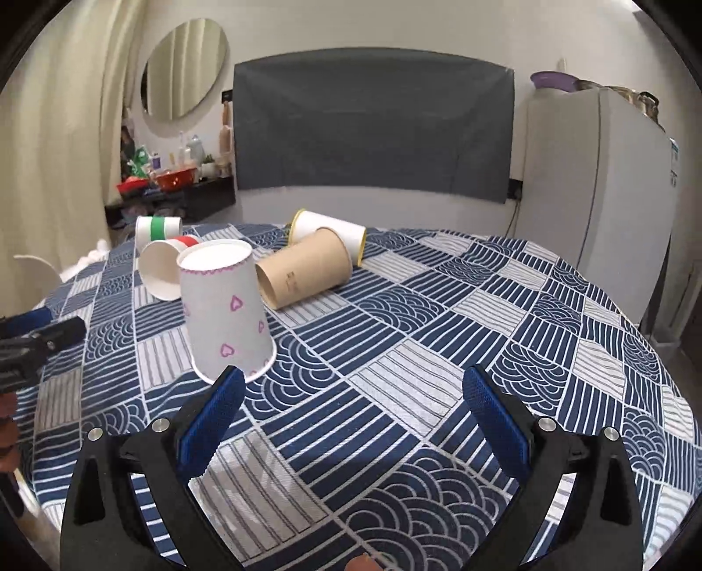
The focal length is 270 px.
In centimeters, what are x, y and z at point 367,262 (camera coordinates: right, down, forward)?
(2.6, -4.2, 38.0)

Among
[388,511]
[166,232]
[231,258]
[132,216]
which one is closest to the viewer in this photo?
[388,511]

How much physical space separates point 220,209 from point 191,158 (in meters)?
0.33

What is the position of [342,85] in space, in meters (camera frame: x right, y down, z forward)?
(-0.029, -0.790, 0.817)

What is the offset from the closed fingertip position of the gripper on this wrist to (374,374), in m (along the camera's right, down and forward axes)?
(0.018, 0.026, 0.069)

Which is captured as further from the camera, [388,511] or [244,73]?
[244,73]

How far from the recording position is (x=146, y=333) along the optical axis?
220 millimetres

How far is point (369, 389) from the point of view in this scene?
0.18 m

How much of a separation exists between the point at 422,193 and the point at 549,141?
56.5 centimetres

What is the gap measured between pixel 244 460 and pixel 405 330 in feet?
0.57

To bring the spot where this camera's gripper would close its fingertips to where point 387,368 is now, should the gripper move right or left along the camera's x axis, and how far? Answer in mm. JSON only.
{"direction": "right", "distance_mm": 28}

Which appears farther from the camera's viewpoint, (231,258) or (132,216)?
(132,216)

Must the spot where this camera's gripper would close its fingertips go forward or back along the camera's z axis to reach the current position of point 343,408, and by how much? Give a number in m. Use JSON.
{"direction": "forward", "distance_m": 0.041}

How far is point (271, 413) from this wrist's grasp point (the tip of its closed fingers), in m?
0.08

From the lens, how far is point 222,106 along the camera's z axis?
0.89m

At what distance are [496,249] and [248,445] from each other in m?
0.46

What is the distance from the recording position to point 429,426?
15.6 cm

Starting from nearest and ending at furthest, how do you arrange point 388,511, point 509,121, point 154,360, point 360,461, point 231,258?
point 388,511
point 360,461
point 231,258
point 154,360
point 509,121

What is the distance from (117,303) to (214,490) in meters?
0.30

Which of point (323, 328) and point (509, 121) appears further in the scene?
point (509, 121)

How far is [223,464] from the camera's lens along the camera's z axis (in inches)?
4.88

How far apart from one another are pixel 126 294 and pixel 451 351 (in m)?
0.41

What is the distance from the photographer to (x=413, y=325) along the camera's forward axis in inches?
9.92

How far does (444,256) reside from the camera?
41.0 cm

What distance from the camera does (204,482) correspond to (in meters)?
0.11

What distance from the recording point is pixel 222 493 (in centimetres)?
10.7

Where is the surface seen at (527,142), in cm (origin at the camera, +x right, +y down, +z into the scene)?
(73.3, -61.7, 80.7)
